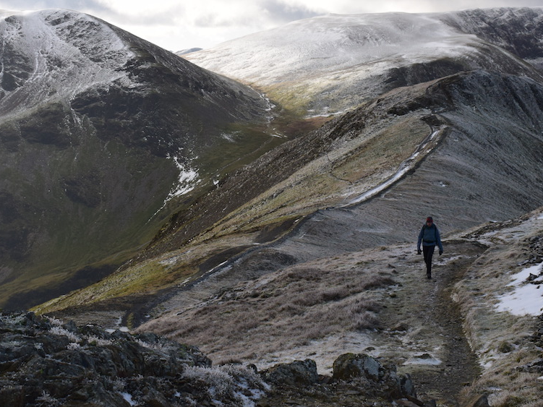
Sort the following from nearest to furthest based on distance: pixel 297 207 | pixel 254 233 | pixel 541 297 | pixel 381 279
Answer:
pixel 541 297 → pixel 381 279 → pixel 254 233 → pixel 297 207

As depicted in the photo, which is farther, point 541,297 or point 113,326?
point 113,326

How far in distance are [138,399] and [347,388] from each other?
17.6ft

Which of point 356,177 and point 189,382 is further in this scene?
point 356,177

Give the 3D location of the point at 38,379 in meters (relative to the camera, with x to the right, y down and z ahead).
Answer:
(-3.91, 2.95, 9.81)

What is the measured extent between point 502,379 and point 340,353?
18.9 feet

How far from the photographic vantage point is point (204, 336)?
25160 mm

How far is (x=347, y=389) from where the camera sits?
45.6 feet

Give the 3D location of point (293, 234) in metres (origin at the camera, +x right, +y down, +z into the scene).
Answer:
(1.59, 2.23, 42.50)

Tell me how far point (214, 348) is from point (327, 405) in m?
11.2

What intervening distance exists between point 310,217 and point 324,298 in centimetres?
1861

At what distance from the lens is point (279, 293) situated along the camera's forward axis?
29.0m

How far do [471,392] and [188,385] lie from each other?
7.11 m

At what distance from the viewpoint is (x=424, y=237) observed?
27.5 m

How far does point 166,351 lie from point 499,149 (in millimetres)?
68408

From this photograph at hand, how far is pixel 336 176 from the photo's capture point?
2561 inches

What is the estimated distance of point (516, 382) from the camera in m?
14.7

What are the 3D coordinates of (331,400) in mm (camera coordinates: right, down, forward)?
(1290, 4276, 13020)

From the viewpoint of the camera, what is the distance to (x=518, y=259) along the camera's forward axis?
2616cm

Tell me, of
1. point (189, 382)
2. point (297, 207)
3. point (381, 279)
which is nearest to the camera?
point (189, 382)

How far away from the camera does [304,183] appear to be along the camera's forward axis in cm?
6825

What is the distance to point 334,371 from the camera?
15.0m

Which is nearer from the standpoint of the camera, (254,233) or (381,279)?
(381,279)
